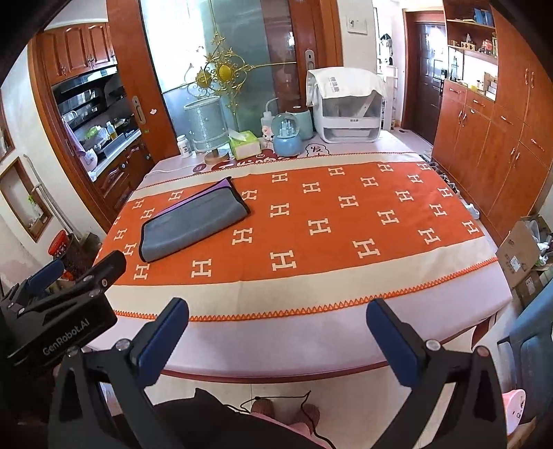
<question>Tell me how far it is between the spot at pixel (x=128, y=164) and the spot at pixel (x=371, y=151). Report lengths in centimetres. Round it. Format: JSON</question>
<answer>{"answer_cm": 192}</answer>
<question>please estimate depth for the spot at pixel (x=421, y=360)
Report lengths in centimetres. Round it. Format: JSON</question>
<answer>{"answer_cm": 6}</answer>
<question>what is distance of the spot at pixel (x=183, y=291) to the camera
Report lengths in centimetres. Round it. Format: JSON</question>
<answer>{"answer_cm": 40}</answer>
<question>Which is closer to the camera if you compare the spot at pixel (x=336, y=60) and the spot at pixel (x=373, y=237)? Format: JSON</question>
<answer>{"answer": "spot at pixel (x=373, y=237)"}</answer>
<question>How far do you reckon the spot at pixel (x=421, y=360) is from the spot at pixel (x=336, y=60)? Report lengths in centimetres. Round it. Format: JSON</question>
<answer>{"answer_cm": 97}</answer>
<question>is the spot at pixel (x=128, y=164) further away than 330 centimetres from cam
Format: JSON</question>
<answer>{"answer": false}</answer>
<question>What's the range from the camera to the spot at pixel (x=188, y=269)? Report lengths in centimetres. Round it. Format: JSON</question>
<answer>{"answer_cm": 43}</answer>
